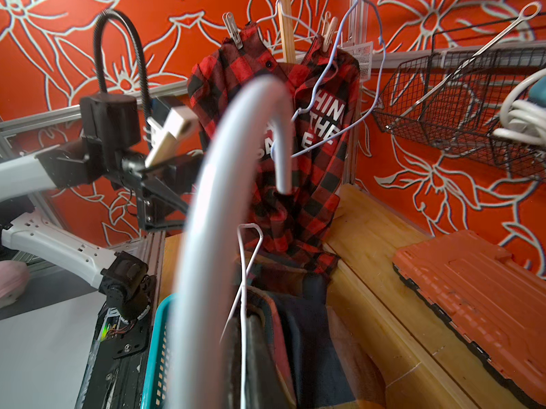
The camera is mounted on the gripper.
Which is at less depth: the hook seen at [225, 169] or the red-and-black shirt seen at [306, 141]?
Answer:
It's the hook.
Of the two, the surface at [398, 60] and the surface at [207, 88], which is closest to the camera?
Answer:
The surface at [207, 88] is nearer the lens.
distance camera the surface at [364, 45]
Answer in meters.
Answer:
Close to 0.602 meters.
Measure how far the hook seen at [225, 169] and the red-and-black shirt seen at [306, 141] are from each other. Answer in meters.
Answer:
Somewhere around 0.517 meters.
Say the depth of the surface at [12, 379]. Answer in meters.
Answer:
The surface at [12, 379] sits about 0.417 meters away.
